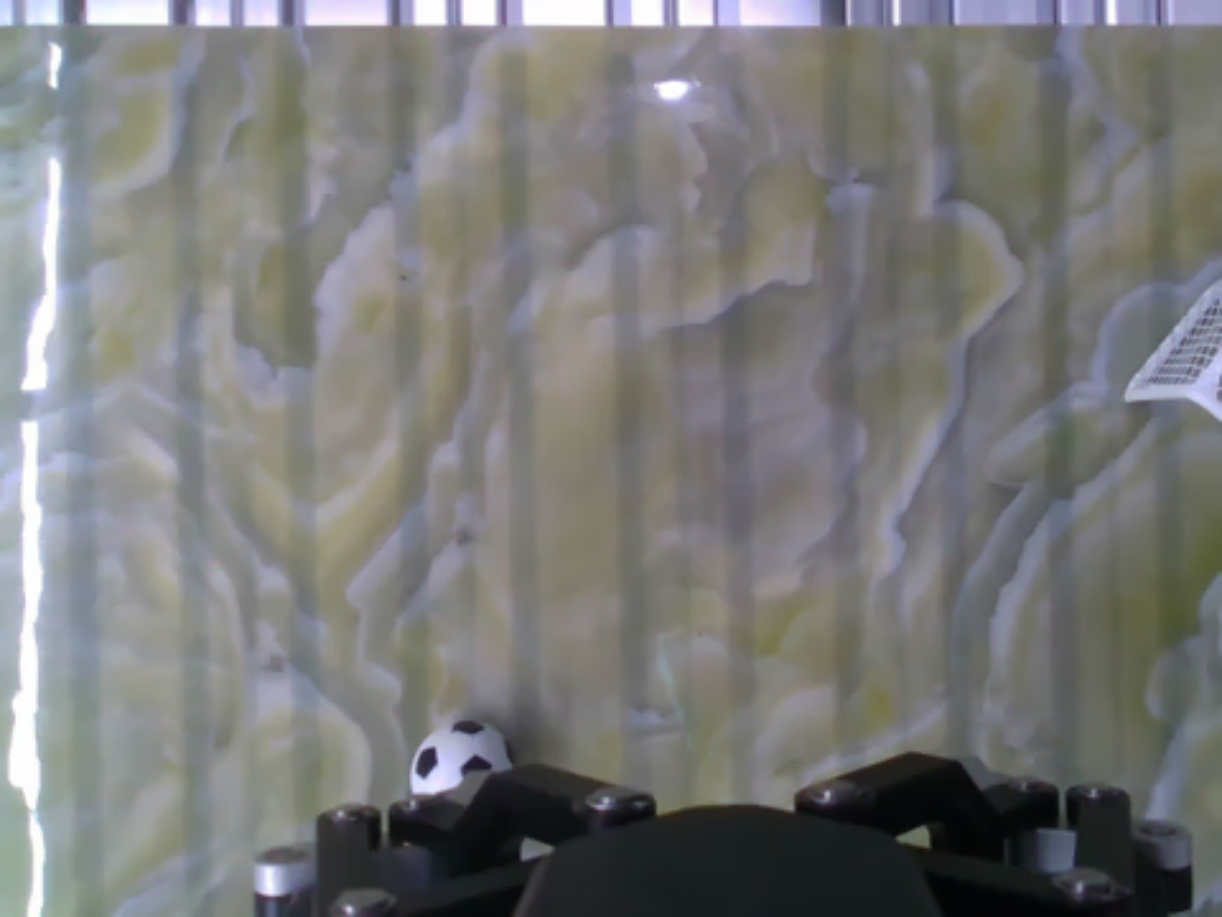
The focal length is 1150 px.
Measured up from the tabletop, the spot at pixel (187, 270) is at 0.0 inches.
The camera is 16.7 inches above the tabletop.
